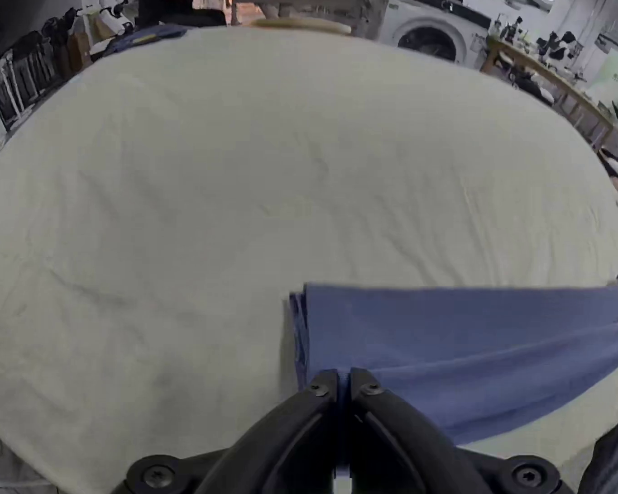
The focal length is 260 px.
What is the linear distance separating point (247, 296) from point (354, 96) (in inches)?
14.73

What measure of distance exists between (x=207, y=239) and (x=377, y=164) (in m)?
0.206

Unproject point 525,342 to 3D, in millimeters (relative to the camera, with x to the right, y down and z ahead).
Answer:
(167, 74, 144)

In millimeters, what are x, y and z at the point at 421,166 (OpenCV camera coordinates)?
(142, -106, 301)

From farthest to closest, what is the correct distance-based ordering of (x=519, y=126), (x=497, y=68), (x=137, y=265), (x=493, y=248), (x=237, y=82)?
1. (x=497, y=68)
2. (x=519, y=126)
3. (x=237, y=82)
4. (x=493, y=248)
5. (x=137, y=265)

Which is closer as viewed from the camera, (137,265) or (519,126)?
(137,265)

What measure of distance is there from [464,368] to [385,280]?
98 millimetres

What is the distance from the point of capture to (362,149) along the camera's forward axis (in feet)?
0.995

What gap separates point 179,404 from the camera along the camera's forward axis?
0.141 m

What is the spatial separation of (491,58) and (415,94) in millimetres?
1369

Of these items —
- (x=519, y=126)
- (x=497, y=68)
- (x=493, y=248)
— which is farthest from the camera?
(x=497, y=68)

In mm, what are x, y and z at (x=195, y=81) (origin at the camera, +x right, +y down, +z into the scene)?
(-210, -295, 376)

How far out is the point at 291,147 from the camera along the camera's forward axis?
0.289 meters

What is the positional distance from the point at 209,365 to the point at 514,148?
60.5cm

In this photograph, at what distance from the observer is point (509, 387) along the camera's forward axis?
0.122m

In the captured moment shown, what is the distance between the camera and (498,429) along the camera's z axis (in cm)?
11.7

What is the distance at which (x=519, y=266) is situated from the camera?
9.20 inches

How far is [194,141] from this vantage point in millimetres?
282

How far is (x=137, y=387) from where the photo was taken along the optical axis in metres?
0.142

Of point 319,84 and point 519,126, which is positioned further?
point 519,126

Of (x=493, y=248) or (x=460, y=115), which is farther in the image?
(x=460, y=115)

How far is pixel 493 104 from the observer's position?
0.514 meters

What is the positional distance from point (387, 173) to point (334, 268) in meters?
0.143
